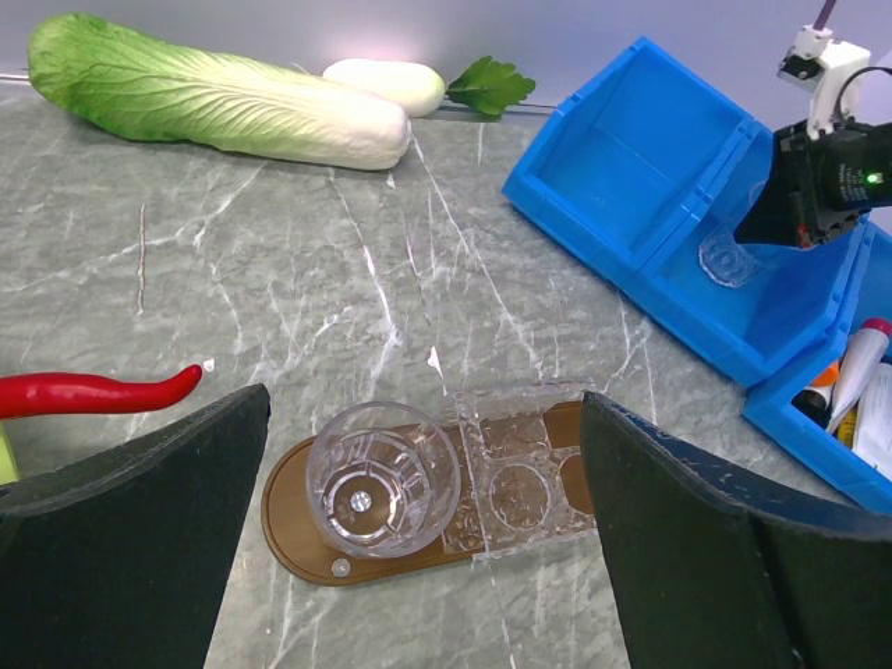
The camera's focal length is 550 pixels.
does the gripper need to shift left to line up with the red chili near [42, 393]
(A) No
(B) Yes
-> B
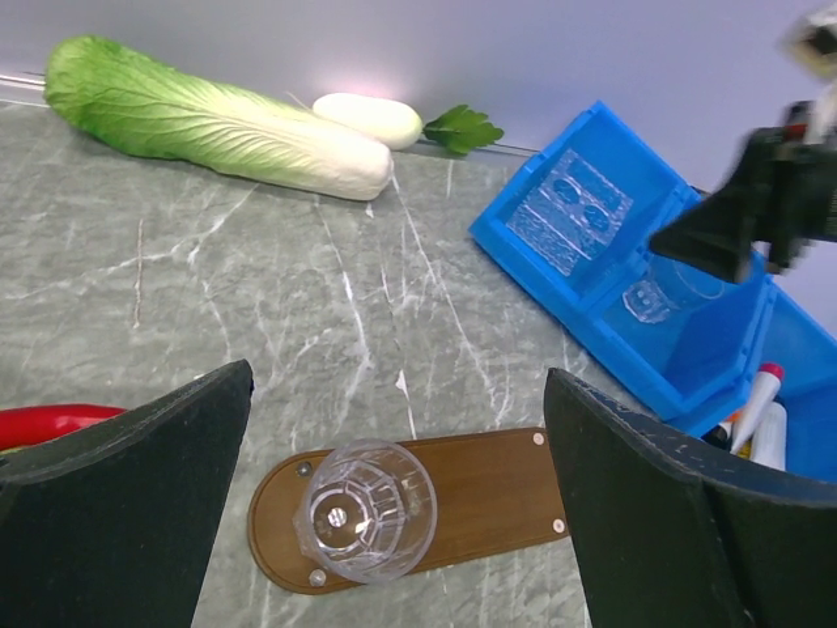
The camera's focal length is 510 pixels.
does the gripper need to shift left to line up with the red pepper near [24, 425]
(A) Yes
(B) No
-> A
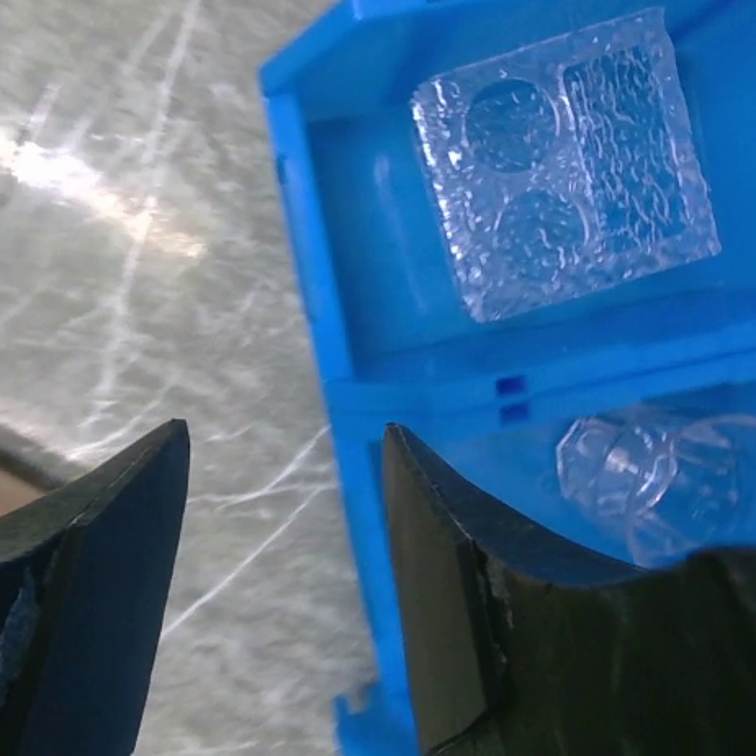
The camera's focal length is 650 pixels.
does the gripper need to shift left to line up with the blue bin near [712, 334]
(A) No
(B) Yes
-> A
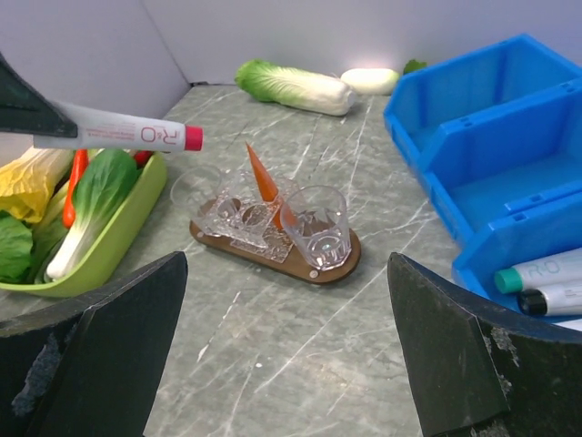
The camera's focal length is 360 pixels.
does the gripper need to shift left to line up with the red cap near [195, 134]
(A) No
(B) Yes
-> B
